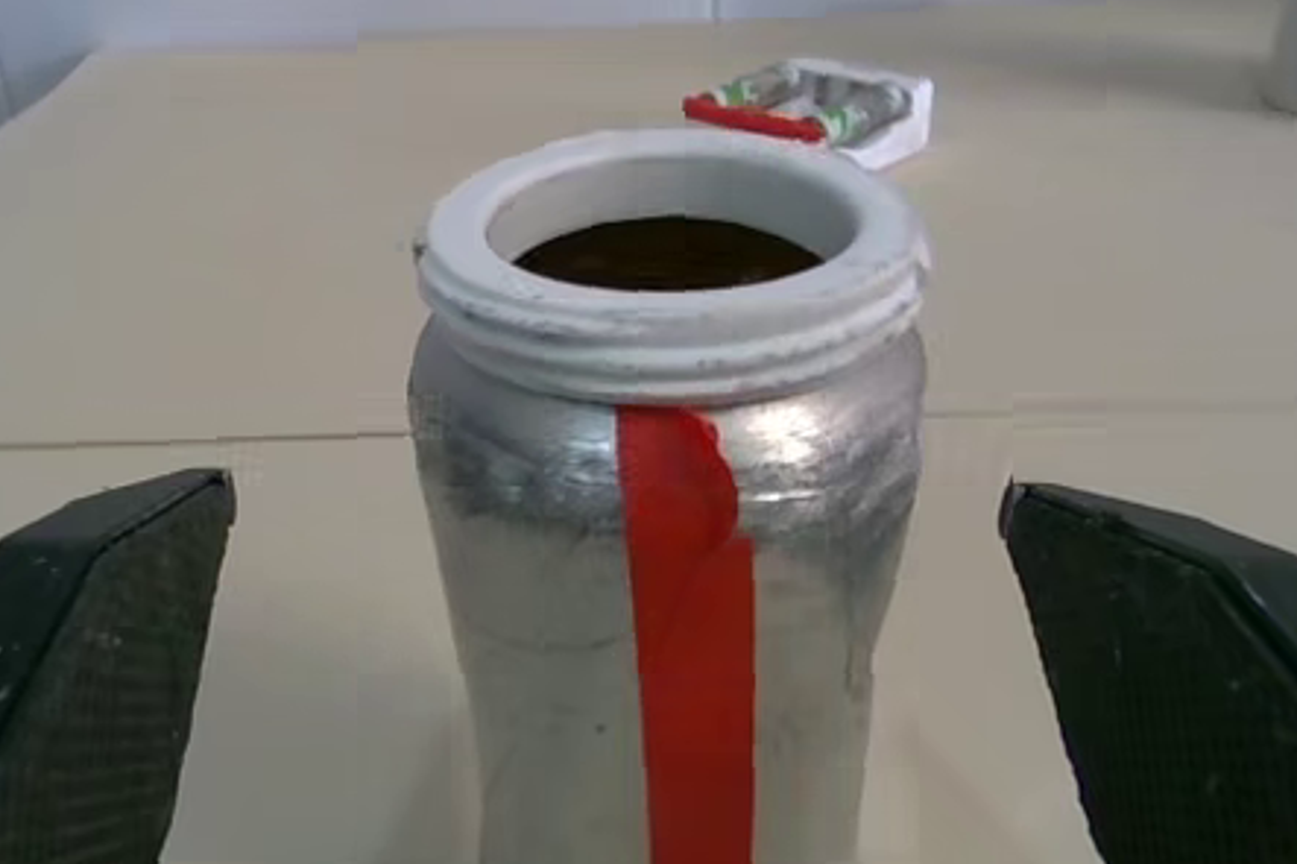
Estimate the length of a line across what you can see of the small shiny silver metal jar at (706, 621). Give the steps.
Physical span: about 3.7 cm
Opposite edges: (452, 615), (879, 626)
Span in pixels = sqrt((879 - 452)^2 + (626 - 615)^2) = 427 px
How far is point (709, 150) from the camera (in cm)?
10.7
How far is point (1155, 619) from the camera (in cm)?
7.8
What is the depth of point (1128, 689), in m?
0.081
